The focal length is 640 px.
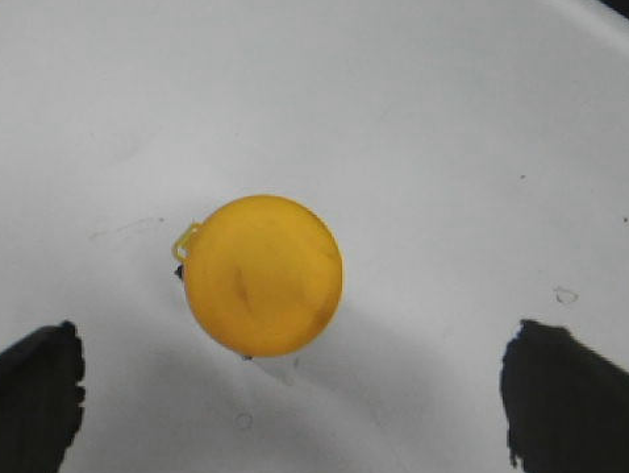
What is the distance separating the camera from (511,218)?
250mm

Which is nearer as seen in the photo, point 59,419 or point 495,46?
point 59,419

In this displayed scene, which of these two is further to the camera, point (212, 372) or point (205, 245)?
point (212, 372)

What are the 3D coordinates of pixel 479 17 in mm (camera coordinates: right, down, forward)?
(67, -88, 261)

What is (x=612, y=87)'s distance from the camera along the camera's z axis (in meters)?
0.267

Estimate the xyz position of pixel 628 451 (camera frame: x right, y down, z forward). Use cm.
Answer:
(4.2, 2.9, 8.9)

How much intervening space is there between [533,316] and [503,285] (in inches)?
0.63

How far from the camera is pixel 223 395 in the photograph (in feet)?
0.718

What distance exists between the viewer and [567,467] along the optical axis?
10.5 centimetres

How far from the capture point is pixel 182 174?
0.228m

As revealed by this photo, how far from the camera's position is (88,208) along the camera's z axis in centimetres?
22.1

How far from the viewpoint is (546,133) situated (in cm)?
25.8

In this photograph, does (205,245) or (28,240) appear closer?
(205,245)

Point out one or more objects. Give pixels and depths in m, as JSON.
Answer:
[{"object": "yellow button", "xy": [265, 274], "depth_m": 0.153}]

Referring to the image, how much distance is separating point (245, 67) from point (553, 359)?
0.168 metres

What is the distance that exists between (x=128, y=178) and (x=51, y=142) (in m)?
0.029

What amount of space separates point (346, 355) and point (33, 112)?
5.45 inches

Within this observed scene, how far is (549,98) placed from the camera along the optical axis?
0.261 m
